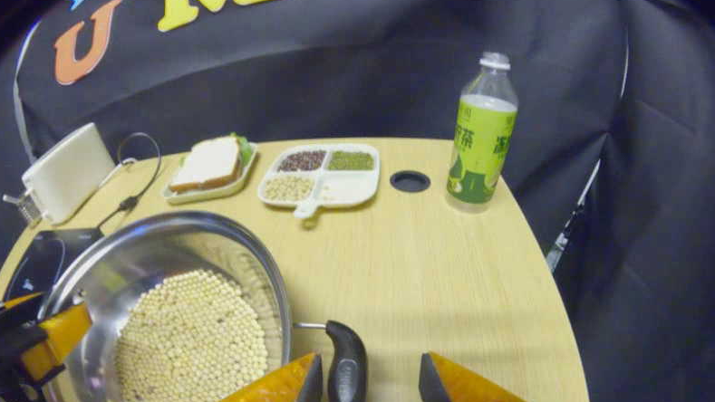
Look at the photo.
Prompt: How far away does the spot at (346, 234) sit from the point where this was shot? (in inches)
Response: 12.8 inches

Prompt: How far away does the spot at (302, 185) sit from the point where this was shot? (in inches)
Response: 15.4 inches

Prompt: How far away does the spot at (240, 271) sit from the point where this was shot? (in inches)
Response: 9.3 inches

Prompt: How far away does the spot at (258, 257) sit from the point where this was shot? (in inches)
Response: 8.1 inches

Prompt: How far away does the spot at (574, 262) sit from the point where this was shot? (in inches)
Response: 28.1 inches

Prompt: How far away does the spot at (306, 371) sit from the point where this was shot? (in inches)
Response: 4.3 inches

